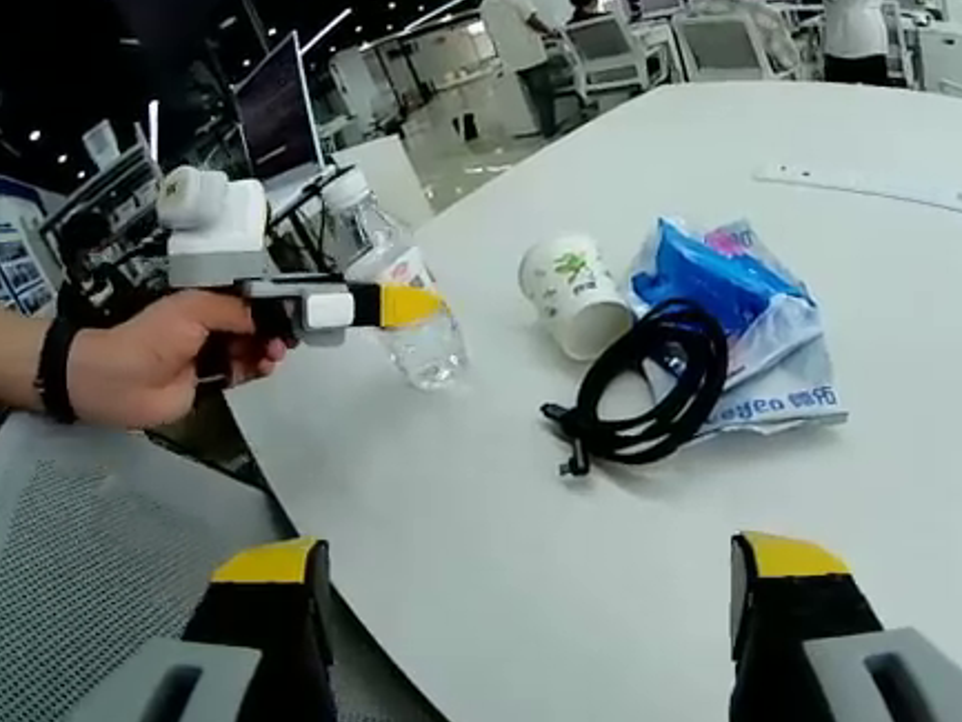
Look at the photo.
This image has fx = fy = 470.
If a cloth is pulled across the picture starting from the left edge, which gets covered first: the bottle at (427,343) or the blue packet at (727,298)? the bottle
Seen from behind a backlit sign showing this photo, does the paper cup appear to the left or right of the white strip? right
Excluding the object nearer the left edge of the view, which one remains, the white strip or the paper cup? the white strip
